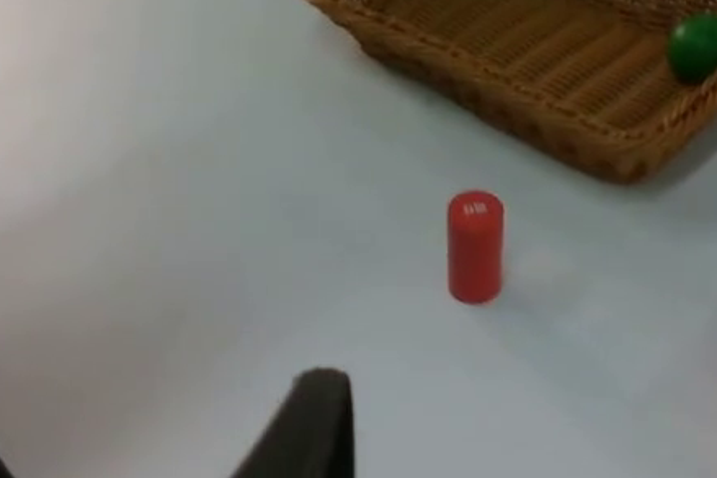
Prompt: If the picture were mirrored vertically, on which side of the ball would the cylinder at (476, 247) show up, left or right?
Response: left

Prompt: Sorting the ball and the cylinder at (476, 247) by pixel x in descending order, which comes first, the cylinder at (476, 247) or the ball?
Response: the ball

